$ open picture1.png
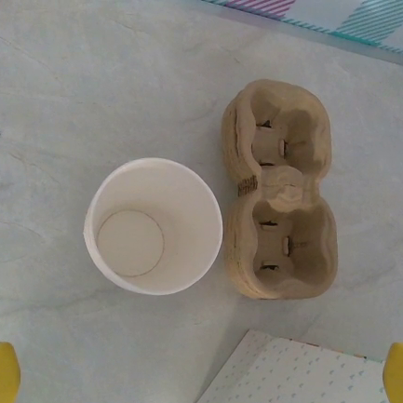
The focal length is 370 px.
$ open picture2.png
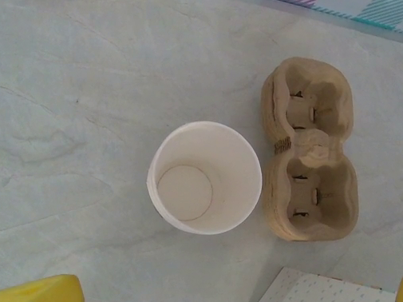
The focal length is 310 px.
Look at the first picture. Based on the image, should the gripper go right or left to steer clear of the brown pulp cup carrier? left
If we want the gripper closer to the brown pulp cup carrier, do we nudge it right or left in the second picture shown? right
